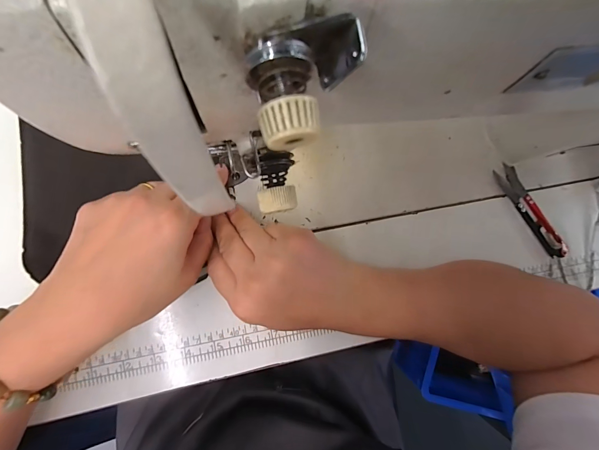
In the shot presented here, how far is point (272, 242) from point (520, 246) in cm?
25.2

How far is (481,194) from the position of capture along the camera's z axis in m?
0.31

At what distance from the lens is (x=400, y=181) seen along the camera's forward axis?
0.991 feet

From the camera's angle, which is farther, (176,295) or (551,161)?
(551,161)

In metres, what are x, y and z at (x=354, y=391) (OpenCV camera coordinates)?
(0.075, 0.226, 0.422)

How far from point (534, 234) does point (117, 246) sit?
0.36m

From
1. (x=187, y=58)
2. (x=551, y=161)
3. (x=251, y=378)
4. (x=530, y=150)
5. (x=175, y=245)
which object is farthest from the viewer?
(x=251, y=378)

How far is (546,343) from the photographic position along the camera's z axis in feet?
0.80

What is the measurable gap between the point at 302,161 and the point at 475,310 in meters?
0.20

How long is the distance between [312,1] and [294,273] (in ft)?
0.54

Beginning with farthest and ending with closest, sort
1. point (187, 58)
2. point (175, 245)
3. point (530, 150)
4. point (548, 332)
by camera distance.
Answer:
point (530, 150)
point (548, 332)
point (175, 245)
point (187, 58)

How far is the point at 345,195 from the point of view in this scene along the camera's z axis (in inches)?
11.57

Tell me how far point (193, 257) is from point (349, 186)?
15.5 cm

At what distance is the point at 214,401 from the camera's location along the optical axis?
39.1cm

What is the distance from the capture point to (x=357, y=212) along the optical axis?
29.5cm

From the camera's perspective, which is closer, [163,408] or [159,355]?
[159,355]

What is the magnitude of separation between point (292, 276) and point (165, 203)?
0.10 metres

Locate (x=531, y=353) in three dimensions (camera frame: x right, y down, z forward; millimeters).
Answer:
(187, 103, 250)

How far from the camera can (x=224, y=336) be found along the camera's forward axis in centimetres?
27.5

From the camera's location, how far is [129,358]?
265 millimetres

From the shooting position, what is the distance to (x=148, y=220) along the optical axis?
7.88 inches

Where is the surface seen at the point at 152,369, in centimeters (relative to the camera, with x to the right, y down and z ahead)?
(-12.7, 12.5, 26.8)

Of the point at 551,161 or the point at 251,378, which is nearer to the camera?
the point at 551,161
